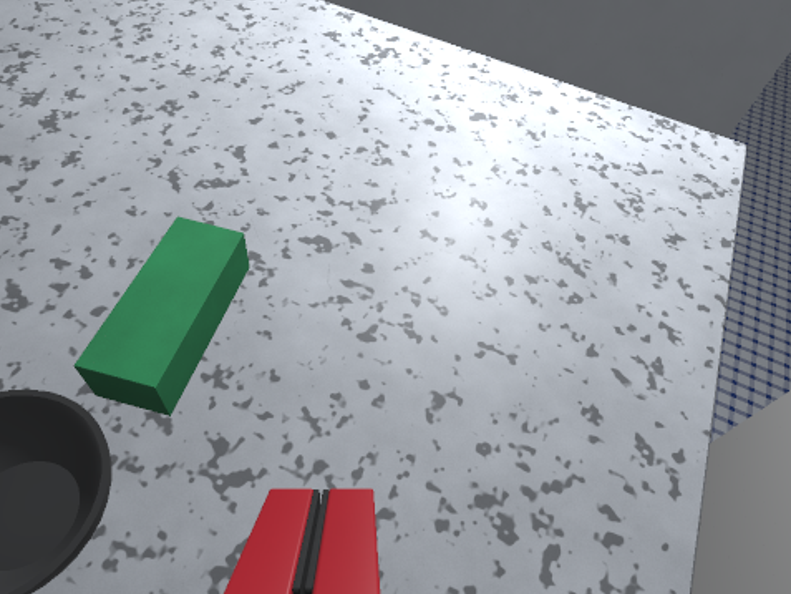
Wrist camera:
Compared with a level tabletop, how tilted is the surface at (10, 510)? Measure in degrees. Approximately 0 deg.
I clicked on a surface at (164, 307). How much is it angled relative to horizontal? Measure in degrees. Approximately 0 deg.
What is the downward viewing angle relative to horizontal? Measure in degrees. Approximately 51 deg.
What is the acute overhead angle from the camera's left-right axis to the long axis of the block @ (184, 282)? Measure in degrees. Approximately 77 deg.
